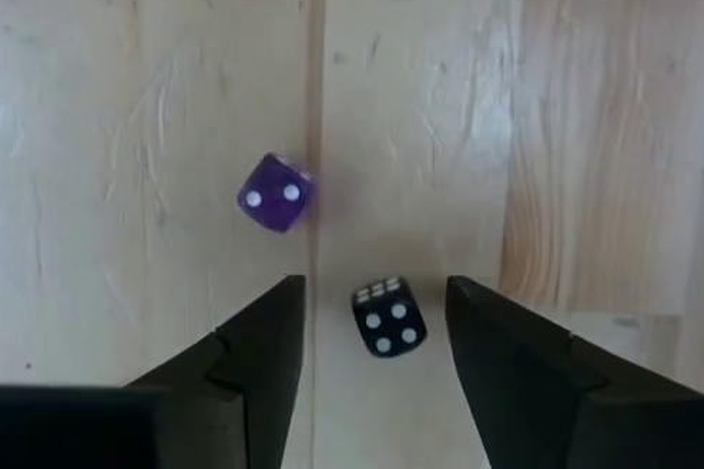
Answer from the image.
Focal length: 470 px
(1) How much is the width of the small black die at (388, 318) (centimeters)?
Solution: The small black die at (388, 318): about 1.4 centimeters.
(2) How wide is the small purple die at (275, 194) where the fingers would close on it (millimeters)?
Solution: Around 13 millimeters across.
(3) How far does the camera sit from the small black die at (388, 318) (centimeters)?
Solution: That's 10.3 centimeters.
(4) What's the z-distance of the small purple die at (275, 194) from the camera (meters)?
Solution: 0.098 meters from the camera.
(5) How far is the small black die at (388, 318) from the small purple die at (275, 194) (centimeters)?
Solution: About 3.7 centimeters, straight-line.
